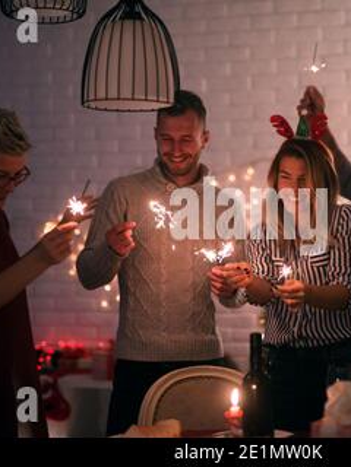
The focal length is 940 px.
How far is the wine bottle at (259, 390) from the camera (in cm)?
230.9
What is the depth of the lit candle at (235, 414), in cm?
232.4
